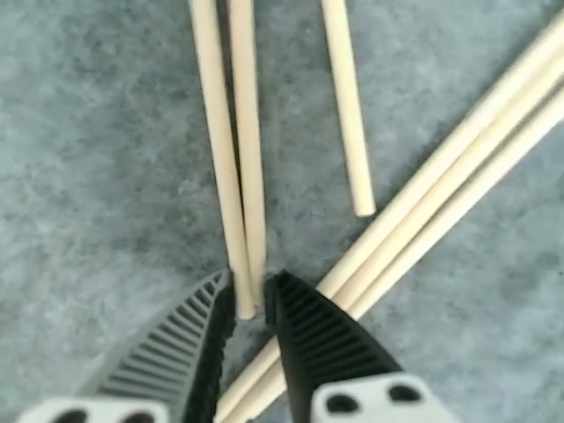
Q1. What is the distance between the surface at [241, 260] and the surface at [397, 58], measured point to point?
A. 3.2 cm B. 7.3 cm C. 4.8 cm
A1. B

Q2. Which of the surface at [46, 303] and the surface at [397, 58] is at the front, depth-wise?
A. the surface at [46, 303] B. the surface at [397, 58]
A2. B

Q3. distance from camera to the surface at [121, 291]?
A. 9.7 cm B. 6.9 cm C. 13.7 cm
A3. C

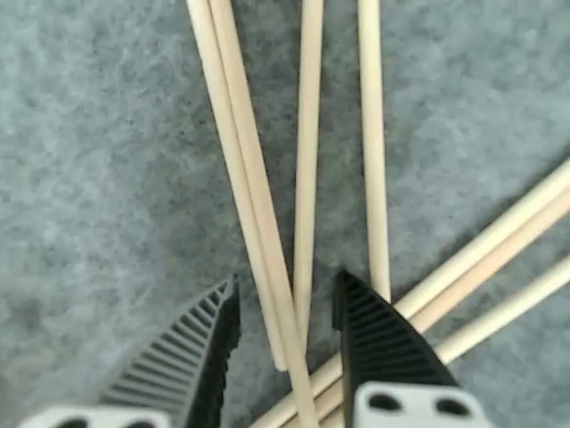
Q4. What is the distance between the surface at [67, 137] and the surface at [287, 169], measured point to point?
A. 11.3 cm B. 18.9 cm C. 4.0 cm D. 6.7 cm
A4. D

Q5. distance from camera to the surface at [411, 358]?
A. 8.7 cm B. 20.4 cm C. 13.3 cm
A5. A

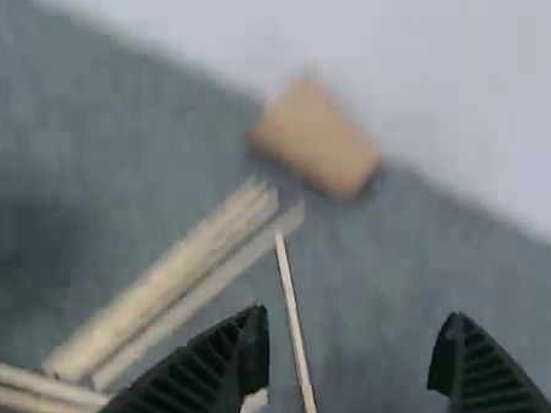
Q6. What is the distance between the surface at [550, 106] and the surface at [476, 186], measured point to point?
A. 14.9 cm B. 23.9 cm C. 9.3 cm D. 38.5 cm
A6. C

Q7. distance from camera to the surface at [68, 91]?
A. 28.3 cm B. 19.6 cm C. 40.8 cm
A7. C

